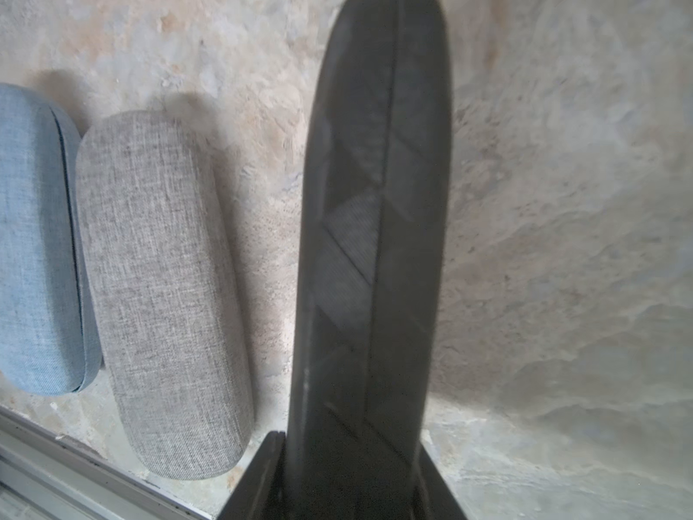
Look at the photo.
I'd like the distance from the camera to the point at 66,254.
Estimated at 6.0 inches.

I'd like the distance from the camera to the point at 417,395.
Estimated at 2.6 inches.

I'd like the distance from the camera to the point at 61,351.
Estimated at 6.2 inches.

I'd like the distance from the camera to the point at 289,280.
Estimated at 5.4 inches.

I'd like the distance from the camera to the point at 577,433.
Estimated at 4.3 inches.

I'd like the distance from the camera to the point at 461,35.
Estimated at 4.2 inches.

